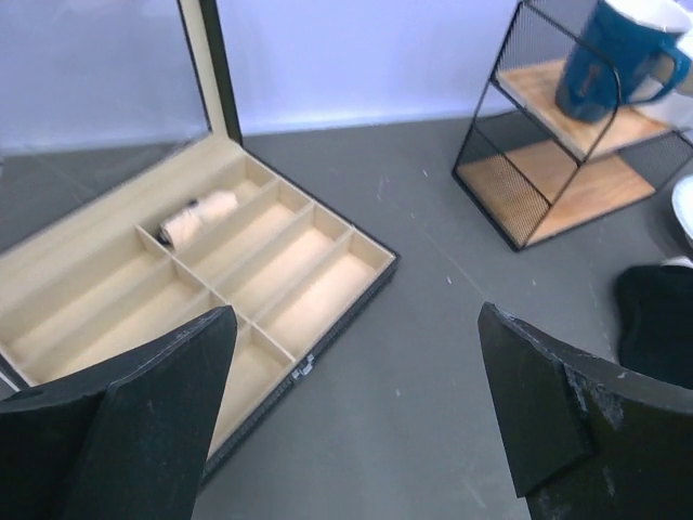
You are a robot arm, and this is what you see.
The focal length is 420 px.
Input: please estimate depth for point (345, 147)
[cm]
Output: approx. 63.7cm
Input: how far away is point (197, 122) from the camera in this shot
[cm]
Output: approx. 54.0cm
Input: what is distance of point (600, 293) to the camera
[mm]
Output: approx. 543mm
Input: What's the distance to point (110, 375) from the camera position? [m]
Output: approx. 0.086m
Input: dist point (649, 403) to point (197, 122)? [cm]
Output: approx. 57.0cm
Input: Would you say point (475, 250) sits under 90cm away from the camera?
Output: yes
